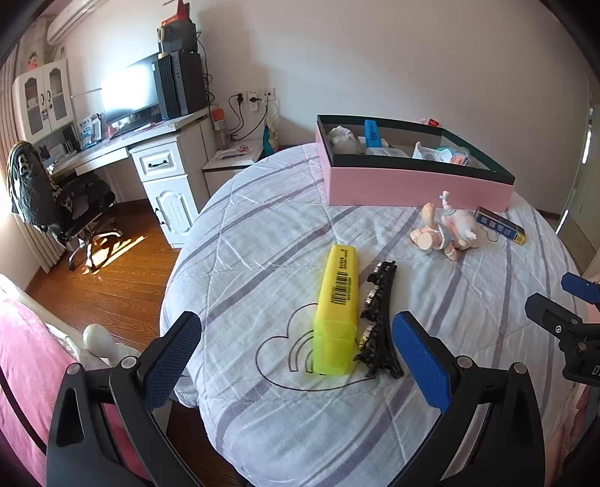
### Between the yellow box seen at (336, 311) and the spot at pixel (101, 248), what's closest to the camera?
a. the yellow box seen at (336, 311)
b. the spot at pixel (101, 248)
a

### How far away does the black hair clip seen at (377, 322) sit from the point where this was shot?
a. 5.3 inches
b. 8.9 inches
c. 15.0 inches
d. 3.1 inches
a

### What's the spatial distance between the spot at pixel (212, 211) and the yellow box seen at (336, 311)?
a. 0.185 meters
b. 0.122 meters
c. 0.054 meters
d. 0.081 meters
a

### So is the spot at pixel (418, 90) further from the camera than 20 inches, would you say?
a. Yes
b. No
a

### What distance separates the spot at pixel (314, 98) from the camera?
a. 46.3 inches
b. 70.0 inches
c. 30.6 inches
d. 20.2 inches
a

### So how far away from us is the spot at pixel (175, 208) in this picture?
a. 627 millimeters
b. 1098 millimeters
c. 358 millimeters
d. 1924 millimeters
b

